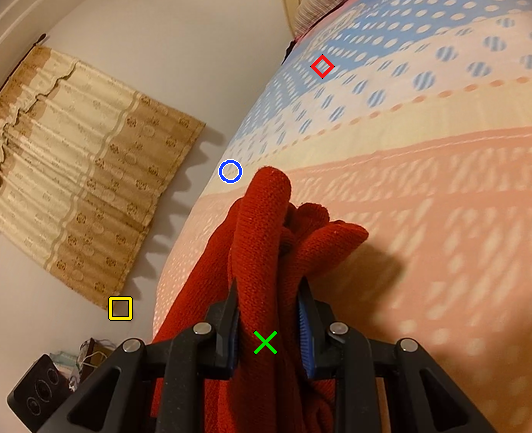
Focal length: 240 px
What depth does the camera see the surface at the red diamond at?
about 19.3 inches

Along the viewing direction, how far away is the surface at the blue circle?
about 25.3 inches

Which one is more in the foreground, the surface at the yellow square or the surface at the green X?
the surface at the green X

